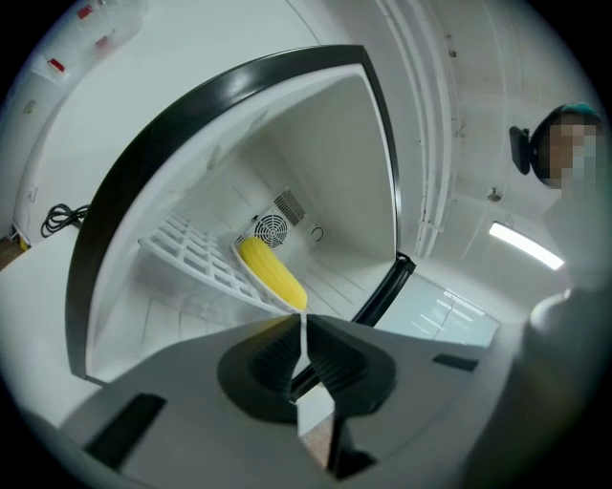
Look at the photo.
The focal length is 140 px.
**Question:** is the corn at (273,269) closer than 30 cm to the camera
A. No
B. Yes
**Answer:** B. Yes

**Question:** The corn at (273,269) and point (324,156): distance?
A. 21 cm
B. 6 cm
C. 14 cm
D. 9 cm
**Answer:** A. 21 cm

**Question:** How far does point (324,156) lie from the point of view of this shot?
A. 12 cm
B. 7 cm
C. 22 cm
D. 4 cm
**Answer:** C. 22 cm

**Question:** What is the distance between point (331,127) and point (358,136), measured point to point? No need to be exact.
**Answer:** 4 cm

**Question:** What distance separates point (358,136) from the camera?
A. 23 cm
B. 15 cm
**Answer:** B. 15 cm

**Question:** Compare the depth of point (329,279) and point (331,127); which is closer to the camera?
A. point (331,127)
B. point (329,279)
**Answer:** A. point (331,127)

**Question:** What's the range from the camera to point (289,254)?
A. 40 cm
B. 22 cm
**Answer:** A. 40 cm

